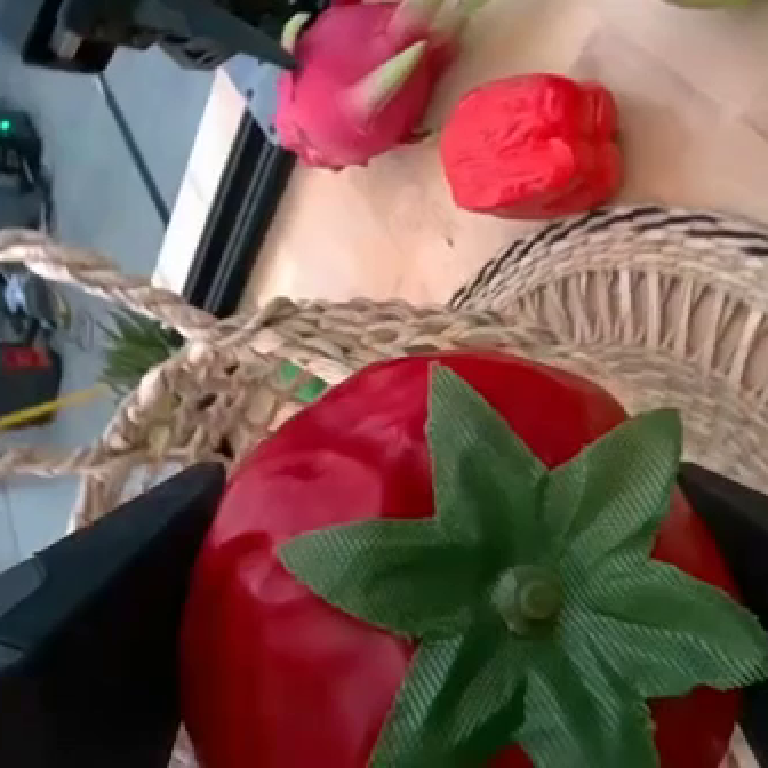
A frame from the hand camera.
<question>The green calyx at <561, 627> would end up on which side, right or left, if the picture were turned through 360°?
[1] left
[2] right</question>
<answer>2</answer>
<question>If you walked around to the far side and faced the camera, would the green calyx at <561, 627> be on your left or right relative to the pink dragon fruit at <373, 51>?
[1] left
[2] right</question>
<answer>1</answer>
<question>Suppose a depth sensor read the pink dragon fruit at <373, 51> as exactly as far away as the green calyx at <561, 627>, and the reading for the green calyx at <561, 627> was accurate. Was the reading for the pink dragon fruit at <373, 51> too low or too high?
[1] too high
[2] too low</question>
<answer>2</answer>
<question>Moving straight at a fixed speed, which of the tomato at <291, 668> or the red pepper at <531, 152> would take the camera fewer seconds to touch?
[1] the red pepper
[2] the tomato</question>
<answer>2</answer>
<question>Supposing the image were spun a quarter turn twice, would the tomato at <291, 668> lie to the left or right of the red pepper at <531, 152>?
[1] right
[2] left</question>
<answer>1</answer>
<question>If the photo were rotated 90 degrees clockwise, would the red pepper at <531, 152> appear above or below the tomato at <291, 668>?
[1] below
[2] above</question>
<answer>1</answer>
